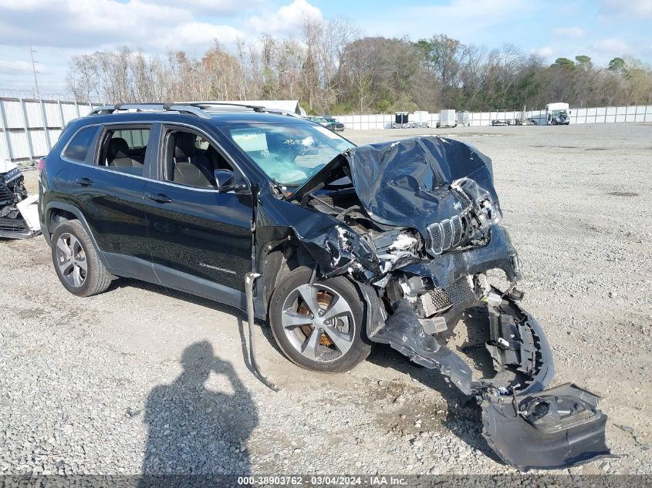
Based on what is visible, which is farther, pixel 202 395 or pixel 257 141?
pixel 257 141

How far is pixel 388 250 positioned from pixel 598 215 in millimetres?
7097

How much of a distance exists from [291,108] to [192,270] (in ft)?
123

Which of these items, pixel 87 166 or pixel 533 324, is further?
pixel 87 166

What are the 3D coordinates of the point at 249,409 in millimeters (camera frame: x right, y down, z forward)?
(-536, 1163, 3531)

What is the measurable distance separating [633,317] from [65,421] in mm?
4850

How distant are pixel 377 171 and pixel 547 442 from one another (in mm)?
2087

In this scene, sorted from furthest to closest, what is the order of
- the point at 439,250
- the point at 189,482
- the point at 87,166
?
the point at 87,166, the point at 439,250, the point at 189,482

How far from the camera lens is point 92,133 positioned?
17.9ft

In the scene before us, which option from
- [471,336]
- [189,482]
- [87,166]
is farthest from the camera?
[87,166]

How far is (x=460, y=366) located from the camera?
325cm

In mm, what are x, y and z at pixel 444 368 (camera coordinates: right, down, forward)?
(752, 791, 3207)

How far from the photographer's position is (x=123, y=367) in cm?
415

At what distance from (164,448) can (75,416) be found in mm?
801

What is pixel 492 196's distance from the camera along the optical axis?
4.11 m

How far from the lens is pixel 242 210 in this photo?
4.07 metres

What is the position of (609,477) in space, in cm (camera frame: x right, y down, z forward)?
(156, 129, 277)

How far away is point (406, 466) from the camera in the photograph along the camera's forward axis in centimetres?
293

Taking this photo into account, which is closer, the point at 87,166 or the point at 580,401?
the point at 580,401

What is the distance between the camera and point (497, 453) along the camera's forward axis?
110 inches

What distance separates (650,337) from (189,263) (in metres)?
4.06

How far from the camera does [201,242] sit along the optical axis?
4.36 m

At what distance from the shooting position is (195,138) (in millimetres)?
4785
